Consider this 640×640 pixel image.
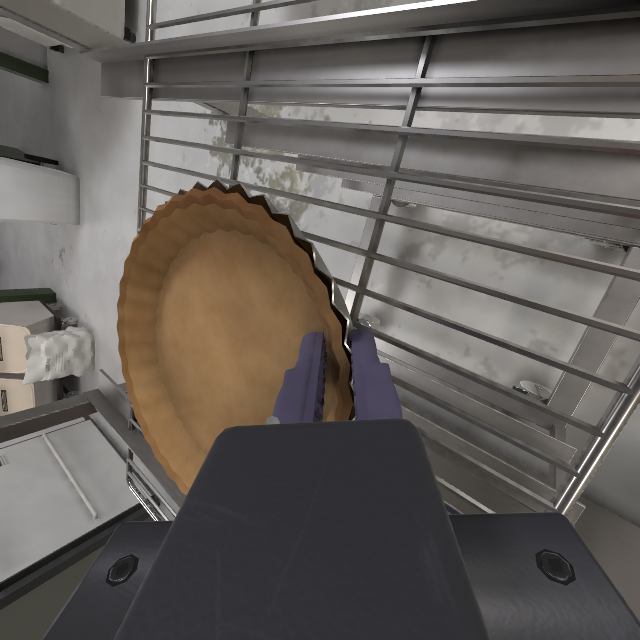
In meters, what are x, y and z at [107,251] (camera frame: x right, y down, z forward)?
(-1.486, -0.479, 2.246)

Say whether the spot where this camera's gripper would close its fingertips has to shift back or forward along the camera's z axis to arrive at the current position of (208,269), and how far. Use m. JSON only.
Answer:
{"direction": "forward", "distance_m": 0.046}

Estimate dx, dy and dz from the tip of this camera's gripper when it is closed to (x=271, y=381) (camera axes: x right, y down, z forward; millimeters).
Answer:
(-40, 25, 32)

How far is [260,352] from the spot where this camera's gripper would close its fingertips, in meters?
0.058

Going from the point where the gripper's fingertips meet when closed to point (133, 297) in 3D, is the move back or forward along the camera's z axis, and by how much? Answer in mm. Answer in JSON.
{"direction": "forward", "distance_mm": 71}

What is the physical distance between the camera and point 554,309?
0.462ft

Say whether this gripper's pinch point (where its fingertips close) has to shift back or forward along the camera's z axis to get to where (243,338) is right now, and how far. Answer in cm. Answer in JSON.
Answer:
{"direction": "forward", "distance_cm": 3.9}

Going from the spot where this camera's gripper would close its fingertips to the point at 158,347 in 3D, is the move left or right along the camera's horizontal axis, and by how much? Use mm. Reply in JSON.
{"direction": "left", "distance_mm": 139}

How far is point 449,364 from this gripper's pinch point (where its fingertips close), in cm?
6.0

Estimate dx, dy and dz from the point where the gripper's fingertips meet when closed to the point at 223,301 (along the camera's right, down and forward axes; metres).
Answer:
(-0.073, -0.025, 0.043)

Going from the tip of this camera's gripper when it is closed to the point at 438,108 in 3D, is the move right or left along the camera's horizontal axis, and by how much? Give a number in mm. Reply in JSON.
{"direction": "right", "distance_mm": 51}

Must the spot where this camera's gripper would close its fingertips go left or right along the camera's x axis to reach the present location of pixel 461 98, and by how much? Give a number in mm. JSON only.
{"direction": "right", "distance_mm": 60}

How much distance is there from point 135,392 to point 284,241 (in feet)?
0.614

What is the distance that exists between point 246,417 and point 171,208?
141 millimetres

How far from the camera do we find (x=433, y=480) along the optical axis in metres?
0.038

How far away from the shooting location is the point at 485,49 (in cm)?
14.9

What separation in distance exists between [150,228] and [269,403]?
0.137m

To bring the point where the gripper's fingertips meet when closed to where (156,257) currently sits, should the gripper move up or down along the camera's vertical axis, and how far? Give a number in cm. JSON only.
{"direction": "up", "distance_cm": 5.7}

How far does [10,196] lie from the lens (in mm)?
2084

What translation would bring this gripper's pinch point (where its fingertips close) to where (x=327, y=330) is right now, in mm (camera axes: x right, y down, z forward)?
(-6, -8, -16)
